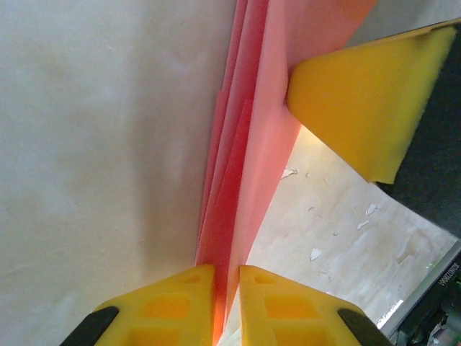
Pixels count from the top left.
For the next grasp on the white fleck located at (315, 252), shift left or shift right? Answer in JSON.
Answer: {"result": "right"}
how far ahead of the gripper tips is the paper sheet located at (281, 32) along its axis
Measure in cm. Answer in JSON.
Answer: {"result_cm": 1.8}
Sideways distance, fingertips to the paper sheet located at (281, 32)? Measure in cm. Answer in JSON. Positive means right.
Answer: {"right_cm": 1.4}
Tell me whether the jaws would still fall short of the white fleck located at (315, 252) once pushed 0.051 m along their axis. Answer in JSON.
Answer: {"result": false}
